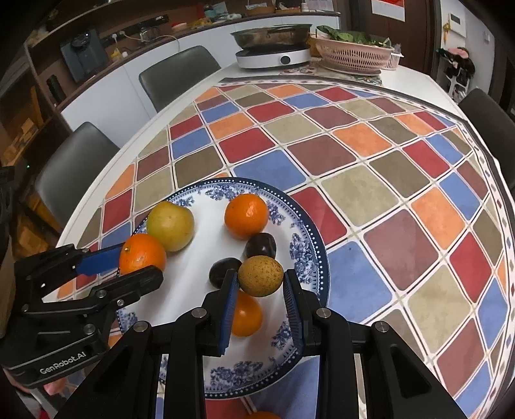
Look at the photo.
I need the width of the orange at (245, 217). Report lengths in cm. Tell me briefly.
Best guess: 3.8 centimetres.
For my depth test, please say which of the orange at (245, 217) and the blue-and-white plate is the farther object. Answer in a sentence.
That would be the orange.
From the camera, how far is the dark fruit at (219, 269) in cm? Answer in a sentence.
That's 14.9 centimetres.
